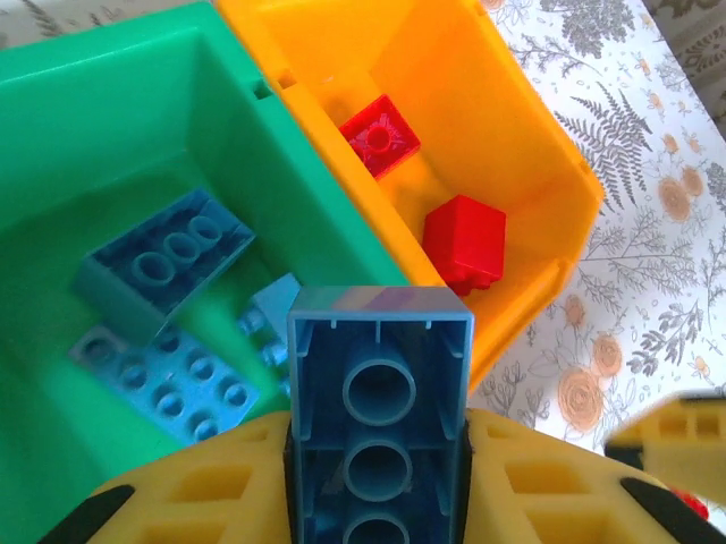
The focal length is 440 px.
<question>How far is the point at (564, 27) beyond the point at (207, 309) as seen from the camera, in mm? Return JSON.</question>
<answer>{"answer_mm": 177}</answer>
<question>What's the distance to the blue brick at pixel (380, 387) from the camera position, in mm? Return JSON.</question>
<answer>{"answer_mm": 87}</answer>
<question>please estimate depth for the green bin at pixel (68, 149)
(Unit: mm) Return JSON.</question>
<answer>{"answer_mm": 147}</answer>
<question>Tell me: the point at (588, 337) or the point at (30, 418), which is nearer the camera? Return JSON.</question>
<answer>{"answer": "point at (30, 418)"}</answer>
